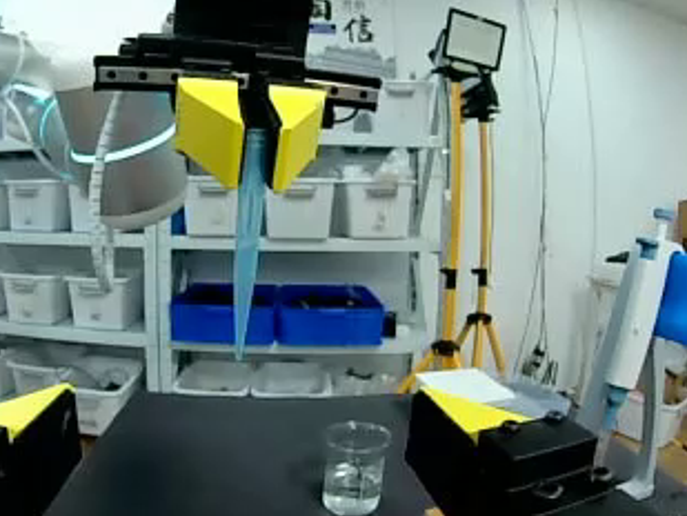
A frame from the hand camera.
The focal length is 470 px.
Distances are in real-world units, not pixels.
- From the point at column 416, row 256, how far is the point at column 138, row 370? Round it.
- 146 cm
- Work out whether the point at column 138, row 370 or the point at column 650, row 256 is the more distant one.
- the point at column 138, row 370
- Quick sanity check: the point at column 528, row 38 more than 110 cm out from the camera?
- yes
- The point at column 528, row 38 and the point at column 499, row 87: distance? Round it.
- 43 cm
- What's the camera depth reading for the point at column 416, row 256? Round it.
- 240 cm
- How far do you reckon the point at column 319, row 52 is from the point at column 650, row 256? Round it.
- 230 cm
